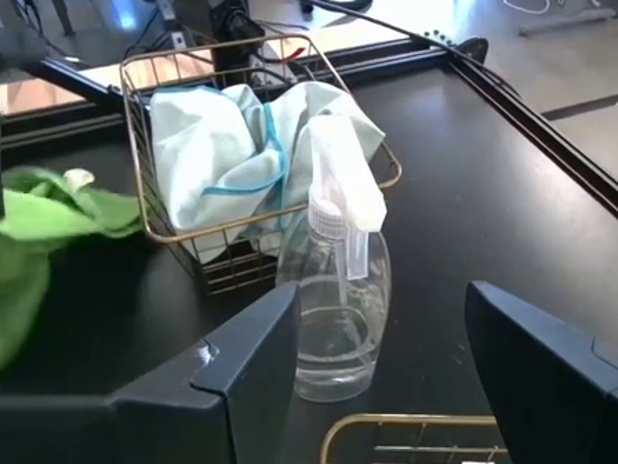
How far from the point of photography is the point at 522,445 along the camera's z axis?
0.080 meters

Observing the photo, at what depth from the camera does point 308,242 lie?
266 millimetres

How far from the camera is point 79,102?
2.134ft

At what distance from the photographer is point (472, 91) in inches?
27.55

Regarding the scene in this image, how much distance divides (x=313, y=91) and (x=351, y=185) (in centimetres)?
31.2

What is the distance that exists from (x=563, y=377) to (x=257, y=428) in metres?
0.049

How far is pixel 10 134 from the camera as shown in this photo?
625 mm

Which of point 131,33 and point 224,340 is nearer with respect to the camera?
point 224,340

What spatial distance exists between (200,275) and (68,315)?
0.419ft

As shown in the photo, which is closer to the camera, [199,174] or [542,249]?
[199,174]

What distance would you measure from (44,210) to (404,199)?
14.48 inches

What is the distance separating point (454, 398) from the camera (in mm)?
385

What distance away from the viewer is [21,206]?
0.374m

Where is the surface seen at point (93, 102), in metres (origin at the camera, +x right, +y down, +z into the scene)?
(-0.295, -0.178, 0.647)

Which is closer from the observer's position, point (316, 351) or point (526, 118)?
point (316, 351)

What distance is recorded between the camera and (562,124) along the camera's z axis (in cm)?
205.5

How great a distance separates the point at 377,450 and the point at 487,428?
9.7 centimetres

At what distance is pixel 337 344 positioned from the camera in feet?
1.048

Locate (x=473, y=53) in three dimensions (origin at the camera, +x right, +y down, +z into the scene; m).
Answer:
(0.284, -0.307, 0.745)

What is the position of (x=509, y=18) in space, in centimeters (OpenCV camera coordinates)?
(130.7, -138.9, 279.1)

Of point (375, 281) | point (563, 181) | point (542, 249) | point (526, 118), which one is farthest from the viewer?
point (526, 118)

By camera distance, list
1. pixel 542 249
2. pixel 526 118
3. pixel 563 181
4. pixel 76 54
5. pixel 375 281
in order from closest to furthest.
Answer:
1. pixel 375 281
2. pixel 542 249
3. pixel 563 181
4. pixel 526 118
5. pixel 76 54

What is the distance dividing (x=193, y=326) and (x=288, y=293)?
0.363m
